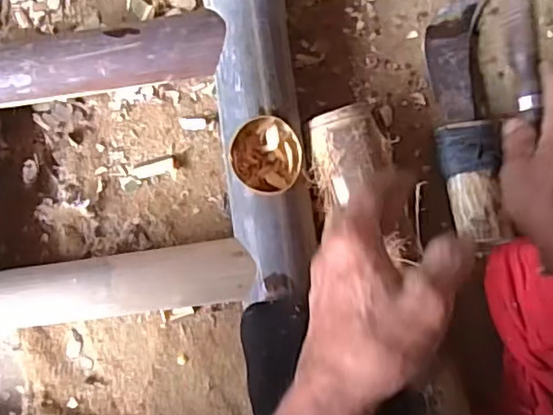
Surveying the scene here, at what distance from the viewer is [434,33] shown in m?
0.618

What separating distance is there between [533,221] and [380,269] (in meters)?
0.190

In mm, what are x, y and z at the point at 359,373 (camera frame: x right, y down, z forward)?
(40, 85, 324)

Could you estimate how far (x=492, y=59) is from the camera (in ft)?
2.030

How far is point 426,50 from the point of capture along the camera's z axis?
616 millimetres

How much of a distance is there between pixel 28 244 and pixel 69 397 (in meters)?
0.158

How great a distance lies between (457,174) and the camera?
586 mm

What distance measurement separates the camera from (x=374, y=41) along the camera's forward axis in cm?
61.8

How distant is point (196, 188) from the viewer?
0.602 metres

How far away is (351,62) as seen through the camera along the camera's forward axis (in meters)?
0.615

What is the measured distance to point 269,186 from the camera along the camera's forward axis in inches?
22.73

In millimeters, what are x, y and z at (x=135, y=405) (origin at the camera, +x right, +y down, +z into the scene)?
(-143, 197, 588)

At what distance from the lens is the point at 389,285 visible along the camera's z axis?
34.6cm

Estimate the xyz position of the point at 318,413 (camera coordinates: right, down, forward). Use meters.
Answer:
(0.019, 0.106, 0.319)

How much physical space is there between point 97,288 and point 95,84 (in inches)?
7.42
